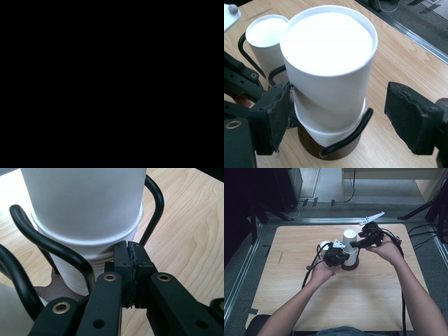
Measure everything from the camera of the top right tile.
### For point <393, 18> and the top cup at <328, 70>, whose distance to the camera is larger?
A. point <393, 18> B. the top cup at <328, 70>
A.

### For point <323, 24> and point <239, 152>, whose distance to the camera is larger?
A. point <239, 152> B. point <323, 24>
B.

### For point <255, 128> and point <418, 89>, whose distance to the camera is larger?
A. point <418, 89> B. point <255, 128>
A.

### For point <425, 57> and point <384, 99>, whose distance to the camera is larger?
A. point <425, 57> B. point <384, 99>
A.

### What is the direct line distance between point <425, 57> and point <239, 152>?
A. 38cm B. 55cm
A.

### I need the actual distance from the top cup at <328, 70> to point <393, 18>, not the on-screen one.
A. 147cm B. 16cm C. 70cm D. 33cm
A.

